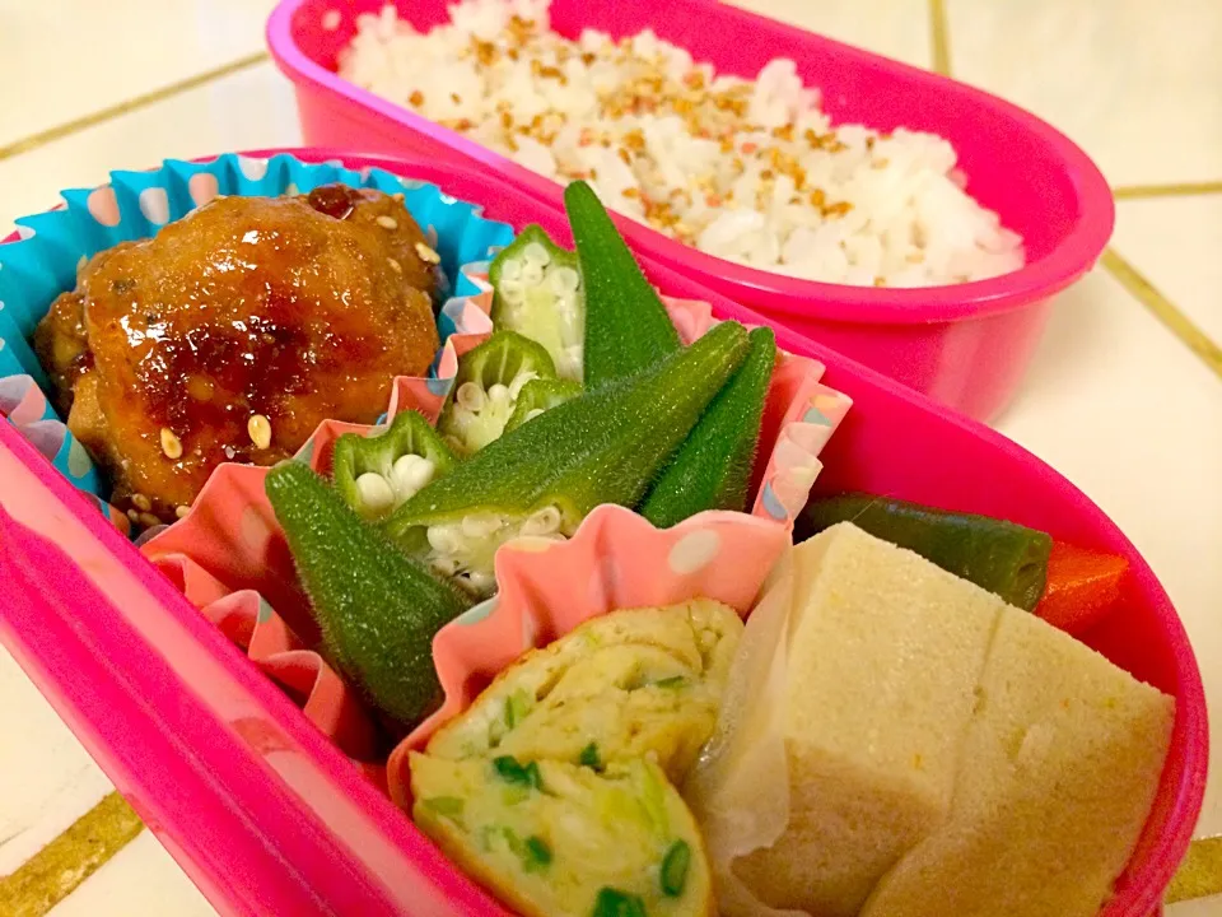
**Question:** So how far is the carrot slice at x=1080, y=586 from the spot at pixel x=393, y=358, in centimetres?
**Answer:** About 7.6 cm.

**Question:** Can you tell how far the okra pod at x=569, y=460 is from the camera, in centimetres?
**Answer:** About 15.0 cm.

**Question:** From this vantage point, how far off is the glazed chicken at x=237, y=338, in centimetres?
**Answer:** About 15.9 cm.

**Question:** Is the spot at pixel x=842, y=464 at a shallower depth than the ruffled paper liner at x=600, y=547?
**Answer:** Nope.

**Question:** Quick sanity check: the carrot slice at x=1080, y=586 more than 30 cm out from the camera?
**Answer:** Nope.

